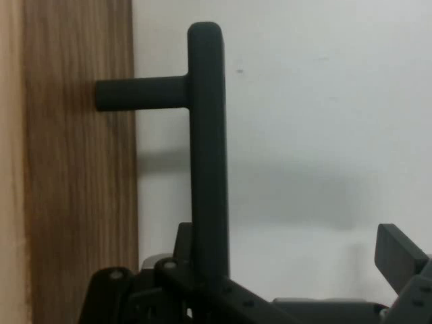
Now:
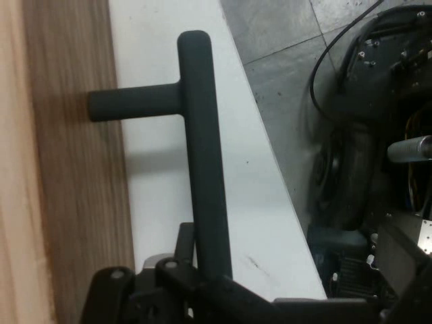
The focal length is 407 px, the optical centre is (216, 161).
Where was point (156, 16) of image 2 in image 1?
out of view
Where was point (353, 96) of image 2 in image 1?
out of view
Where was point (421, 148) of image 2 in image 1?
out of view
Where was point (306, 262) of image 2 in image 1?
out of view
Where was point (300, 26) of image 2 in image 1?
out of view
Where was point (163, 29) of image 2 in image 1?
out of view
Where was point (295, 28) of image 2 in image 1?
out of view
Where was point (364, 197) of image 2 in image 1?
out of view
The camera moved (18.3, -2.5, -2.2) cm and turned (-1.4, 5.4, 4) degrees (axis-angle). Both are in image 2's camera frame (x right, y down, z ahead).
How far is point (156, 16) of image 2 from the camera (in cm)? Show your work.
In image 1: out of view, so can't triangulate
Depth ≈ 24.3 cm
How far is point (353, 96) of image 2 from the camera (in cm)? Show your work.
In image 1: out of view, so can't triangulate
Depth ≈ 78.1 cm
